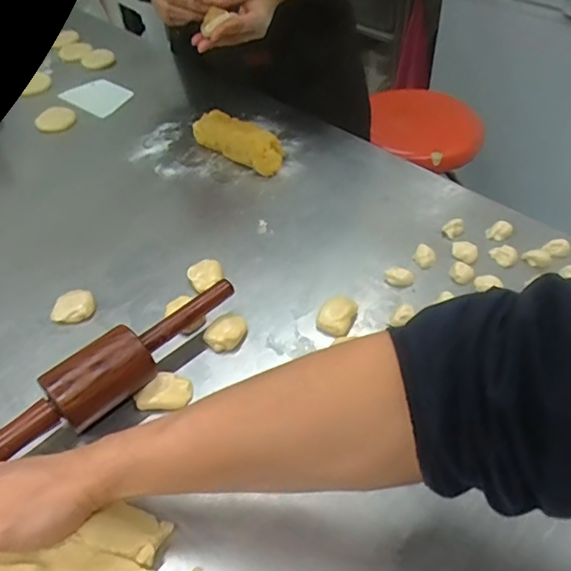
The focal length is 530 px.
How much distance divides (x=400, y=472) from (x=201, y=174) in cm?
56.8

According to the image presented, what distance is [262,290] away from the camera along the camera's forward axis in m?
0.616

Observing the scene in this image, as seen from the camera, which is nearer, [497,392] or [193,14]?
[497,392]

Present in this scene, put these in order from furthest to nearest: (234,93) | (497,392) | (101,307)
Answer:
(234,93) → (101,307) → (497,392)

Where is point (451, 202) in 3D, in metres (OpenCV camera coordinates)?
(0.226, -0.113, 0.723)

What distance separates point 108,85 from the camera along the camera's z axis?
3.242 ft

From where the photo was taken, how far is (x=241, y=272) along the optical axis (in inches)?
24.84

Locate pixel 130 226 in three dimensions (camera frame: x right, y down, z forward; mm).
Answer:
(-202, -76, 694)

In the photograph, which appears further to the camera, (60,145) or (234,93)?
(234,93)

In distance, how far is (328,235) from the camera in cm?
68.9

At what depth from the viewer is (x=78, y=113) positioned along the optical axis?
947 mm

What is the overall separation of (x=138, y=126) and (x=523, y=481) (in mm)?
876

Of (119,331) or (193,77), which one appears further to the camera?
(193,77)

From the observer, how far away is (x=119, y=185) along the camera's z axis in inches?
30.17

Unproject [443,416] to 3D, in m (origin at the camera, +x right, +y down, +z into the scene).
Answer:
(0.082, 0.068, 0.278)

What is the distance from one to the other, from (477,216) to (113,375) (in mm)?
494

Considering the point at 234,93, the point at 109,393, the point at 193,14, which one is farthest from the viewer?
the point at 234,93

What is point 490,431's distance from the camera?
266mm

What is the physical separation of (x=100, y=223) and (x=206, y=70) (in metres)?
0.514

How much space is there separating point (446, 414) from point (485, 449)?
25mm

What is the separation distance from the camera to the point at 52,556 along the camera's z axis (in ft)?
1.258

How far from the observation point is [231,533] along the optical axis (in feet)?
1.436

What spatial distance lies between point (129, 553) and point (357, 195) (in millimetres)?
526
